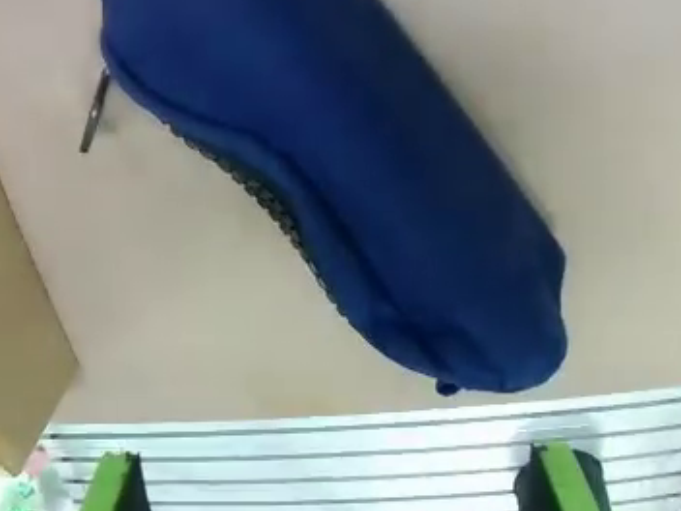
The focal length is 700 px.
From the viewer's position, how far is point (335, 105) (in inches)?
8.02

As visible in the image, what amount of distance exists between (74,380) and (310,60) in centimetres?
25.2

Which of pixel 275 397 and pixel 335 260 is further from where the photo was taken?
pixel 275 397

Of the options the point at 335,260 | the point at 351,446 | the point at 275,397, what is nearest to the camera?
the point at 335,260

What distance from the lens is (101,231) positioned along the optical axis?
319mm

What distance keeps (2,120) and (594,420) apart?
477mm

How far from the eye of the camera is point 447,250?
22.4 cm

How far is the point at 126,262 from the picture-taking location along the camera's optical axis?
12.83 inches

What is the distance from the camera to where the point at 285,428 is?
556 mm

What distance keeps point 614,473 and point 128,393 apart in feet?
1.38

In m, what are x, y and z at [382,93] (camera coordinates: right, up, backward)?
(0.013, 0.050, -0.212)

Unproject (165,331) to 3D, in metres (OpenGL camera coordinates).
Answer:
(-0.089, -0.039, -0.344)

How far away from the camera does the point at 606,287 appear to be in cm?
31.4

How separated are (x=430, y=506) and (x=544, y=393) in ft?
0.95

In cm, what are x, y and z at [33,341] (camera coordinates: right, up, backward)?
(-15.3, -4.2, -32.1)

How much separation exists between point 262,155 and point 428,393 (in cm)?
17.9

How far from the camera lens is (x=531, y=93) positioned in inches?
10.79

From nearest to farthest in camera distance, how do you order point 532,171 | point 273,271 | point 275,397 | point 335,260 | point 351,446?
point 335,260, point 532,171, point 273,271, point 275,397, point 351,446

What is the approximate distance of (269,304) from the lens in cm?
33.1

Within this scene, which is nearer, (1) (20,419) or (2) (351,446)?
(1) (20,419)

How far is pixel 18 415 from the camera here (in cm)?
29.7

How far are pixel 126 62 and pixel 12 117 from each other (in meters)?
0.11

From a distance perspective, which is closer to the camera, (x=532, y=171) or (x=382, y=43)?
(x=382, y=43)
